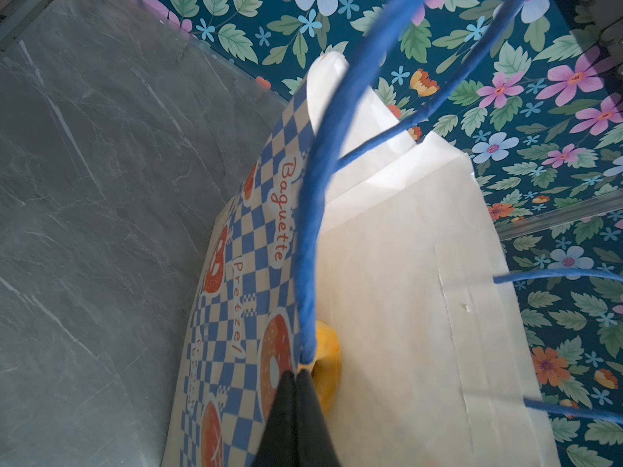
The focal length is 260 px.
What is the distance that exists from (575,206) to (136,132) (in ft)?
3.493

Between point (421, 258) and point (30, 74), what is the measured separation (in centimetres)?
47.7

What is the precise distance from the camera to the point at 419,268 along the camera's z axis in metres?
0.238

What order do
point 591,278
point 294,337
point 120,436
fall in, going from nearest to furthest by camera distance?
point 294,337 < point 120,436 < point 591,278

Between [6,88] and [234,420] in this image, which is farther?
[6,88]

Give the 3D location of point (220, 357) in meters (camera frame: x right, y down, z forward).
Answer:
(-0.057, 0.072, 0.159)

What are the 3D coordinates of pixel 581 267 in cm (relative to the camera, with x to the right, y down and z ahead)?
(73.5, 8.7, 73.9)

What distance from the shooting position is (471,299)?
7.90 inches

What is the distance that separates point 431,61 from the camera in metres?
0.472

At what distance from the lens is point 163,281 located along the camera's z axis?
1.001 ft

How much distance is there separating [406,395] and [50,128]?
0.460 meters

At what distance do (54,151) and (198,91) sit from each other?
0.713 feet

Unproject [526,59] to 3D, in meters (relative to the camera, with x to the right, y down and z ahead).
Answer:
(0.364, -0.276, 0.458)

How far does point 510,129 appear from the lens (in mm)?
572

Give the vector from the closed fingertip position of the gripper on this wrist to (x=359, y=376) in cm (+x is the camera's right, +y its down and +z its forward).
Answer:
(5.2, 8.4, 17.0)

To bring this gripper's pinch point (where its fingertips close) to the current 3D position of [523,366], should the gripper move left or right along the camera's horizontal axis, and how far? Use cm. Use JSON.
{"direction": "right", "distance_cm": 14.2}

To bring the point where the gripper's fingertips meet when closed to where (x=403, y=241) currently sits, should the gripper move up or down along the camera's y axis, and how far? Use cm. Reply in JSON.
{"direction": "up", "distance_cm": 4.4}

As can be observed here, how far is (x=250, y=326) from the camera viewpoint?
0.132 m

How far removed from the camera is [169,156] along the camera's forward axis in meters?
0.356

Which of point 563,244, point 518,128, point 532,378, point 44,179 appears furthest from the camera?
point 563,244

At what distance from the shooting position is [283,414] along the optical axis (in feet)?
0.232

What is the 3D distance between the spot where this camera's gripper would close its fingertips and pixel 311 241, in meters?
0.050

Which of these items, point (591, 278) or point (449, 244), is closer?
point (449, 244)

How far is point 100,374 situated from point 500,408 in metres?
0.345

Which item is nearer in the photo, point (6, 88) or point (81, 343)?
point (81, 343)

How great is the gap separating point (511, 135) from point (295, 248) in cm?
68.2

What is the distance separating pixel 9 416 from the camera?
207mm
